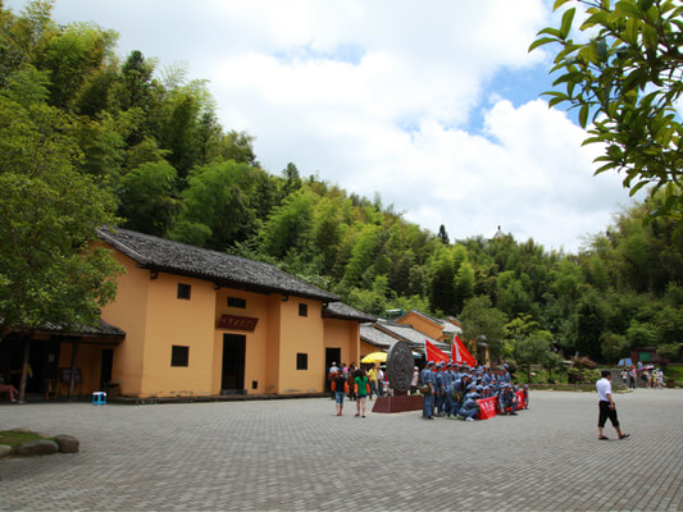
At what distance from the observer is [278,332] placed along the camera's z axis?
2223cm

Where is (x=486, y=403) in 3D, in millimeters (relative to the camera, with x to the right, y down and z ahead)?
(4201, 4293, 14503)

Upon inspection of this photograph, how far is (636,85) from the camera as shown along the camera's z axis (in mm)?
3499

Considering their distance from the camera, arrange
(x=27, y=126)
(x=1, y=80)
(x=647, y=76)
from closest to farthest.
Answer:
(x=647, y=76)
(x=27, y=126)
(x=1, y=80)

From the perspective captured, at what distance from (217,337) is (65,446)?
43.1 ft

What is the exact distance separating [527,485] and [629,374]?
33201 millimetres

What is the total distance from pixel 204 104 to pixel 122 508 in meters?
30.6

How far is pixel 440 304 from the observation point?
50708 millimetres

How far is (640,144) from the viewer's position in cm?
389

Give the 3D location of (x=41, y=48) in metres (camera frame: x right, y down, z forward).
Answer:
(-14.33, -9.95, 24.44)

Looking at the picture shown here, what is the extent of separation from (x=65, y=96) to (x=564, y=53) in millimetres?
25891

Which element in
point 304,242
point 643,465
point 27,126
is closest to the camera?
point 643,465

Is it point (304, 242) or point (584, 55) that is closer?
point (584, 55)

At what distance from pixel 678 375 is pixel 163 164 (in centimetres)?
4161

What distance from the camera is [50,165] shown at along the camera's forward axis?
8.79 meters

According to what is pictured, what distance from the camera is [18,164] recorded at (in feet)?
28.1

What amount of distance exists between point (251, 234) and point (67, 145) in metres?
29.1

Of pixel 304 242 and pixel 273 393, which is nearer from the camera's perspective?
pixel 273 393

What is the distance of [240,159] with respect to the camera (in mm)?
35371

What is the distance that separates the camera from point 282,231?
38810mm

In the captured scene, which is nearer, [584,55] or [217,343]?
[584,55]

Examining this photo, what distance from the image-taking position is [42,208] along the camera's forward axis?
8213mm

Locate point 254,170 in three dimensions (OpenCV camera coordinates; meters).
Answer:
(-6.55, -6.41, 38.08)
